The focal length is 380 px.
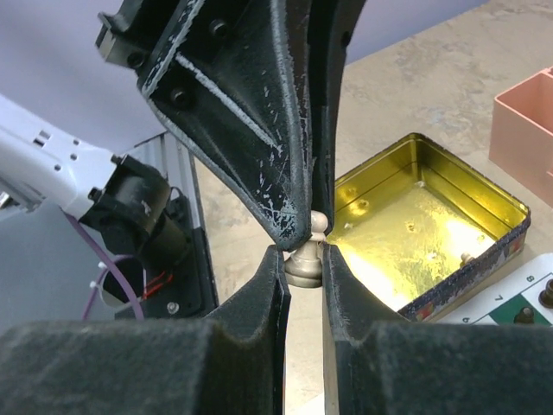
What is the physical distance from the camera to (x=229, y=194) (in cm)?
55.9

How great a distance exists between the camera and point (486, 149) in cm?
44.5

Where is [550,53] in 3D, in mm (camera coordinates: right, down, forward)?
(397, -224, 508)

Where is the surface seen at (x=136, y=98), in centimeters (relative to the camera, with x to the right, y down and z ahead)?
(-23.7, -18.4, 66.2)

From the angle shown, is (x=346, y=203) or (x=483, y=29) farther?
(x=483, y=29)

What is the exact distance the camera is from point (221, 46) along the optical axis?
13.7 centimetres

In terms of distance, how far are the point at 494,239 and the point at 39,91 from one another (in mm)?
673

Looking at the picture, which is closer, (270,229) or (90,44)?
(270,229)

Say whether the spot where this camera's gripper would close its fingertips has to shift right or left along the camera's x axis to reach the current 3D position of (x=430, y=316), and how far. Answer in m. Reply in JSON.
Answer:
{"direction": "right", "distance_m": 0.135}

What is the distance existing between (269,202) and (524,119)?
0.335m

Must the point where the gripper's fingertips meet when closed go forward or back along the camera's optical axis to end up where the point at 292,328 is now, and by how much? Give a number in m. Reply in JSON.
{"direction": "forward", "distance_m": 0.244}

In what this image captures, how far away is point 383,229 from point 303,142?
32.1cm

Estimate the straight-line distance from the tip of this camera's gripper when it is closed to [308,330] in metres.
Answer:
0.261

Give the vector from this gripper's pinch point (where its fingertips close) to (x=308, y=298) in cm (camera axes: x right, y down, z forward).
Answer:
(2.4, 8.2, 25.8)

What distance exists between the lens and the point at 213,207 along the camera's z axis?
55.4cm

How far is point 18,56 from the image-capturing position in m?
0.572

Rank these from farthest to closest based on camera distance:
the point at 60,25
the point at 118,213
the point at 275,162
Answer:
the point at 60,25, the point at 118,213, the point at 275,162

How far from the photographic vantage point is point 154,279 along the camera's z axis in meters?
0.482

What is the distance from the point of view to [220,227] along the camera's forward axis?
20.58 inches

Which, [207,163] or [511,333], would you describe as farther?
[207,163]

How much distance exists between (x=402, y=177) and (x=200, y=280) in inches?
11.00

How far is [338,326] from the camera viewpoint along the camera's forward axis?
7.1 centimetres

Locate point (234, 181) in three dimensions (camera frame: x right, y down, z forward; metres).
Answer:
(-0.015, -0.010, 0.141)

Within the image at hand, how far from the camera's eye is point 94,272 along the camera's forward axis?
0.544 m

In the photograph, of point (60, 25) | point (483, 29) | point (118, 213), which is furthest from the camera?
point (483, 29)

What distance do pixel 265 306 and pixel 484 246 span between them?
351mm

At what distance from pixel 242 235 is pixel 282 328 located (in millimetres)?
408
